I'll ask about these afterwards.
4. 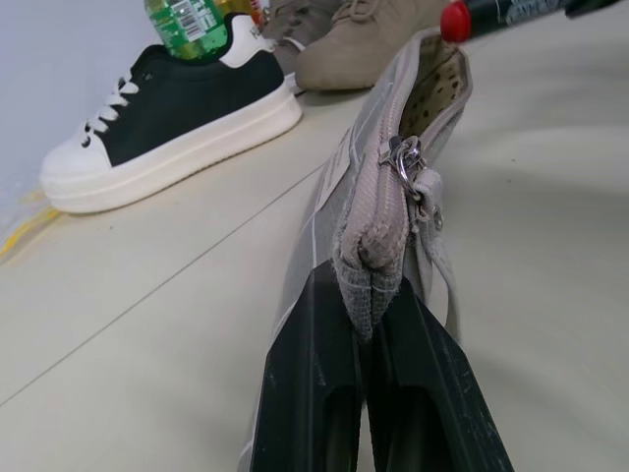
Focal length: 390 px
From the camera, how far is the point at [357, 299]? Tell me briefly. Roughly 6.6 cm.
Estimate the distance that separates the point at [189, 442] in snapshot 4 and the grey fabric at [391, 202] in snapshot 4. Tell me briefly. About 12.8 cm.
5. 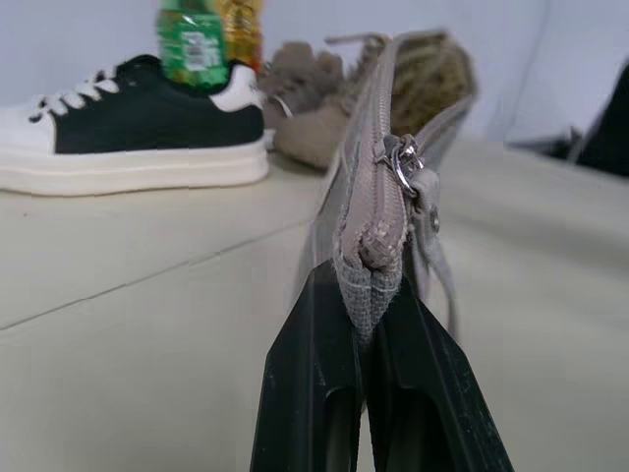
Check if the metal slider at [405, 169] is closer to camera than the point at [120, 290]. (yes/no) Yes
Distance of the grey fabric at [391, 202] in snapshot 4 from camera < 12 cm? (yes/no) Yes
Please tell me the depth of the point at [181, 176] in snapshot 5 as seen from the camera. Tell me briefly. I'd say 34.9 cm.
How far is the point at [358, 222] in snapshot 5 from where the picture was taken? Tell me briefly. Looks like 6.8 cm.
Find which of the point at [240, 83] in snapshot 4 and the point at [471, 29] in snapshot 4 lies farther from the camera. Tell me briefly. The point at [240, 83] in snapshot 4, it's more distant.
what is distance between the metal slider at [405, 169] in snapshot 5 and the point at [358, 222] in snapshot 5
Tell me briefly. About 2.2 cm apart.
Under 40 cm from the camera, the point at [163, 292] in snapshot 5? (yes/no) Yes
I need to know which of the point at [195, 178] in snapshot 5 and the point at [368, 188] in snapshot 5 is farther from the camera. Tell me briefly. The point at [195, 178] in snapshot 5 is the more distant one.
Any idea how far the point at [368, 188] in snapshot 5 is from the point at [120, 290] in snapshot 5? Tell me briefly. About 20.3 cm.
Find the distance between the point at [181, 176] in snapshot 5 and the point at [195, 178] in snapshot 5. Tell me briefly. Roughly 1.2 cm.
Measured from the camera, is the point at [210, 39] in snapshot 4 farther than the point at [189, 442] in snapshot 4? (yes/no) Yes
